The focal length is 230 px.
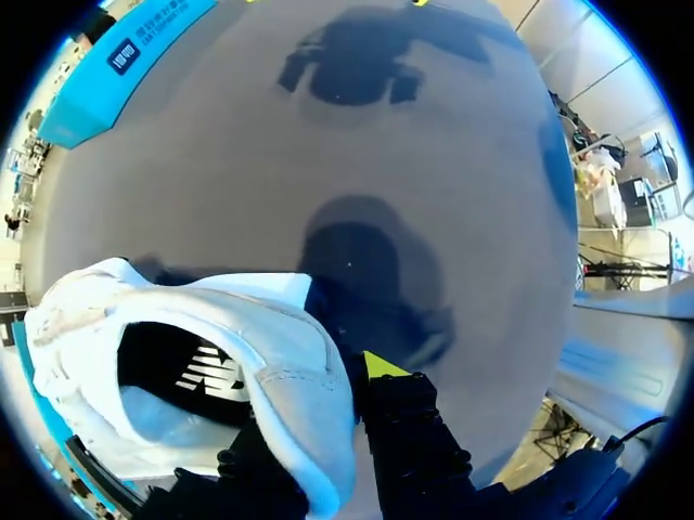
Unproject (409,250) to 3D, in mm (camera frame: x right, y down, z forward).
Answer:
(45, -10, 155)

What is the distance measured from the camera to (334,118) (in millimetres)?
157

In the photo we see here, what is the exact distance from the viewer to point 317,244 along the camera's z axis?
15.5 centimetres

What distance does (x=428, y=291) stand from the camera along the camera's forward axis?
155mm

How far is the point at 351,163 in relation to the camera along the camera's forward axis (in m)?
0.16

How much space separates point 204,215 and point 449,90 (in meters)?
0.25

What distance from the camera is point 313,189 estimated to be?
0.510ft

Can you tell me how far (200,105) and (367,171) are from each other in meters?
0.19

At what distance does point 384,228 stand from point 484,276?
88 mm

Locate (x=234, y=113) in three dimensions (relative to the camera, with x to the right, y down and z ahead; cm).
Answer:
(-10.0, -13.8, 15.6)

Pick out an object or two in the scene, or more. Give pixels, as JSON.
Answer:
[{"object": "black insole", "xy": [196, 374]}]

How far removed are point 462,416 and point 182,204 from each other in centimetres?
30.7

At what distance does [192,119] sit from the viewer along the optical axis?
15.6cm

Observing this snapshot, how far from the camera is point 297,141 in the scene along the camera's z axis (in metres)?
0.16

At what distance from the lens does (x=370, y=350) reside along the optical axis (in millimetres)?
154
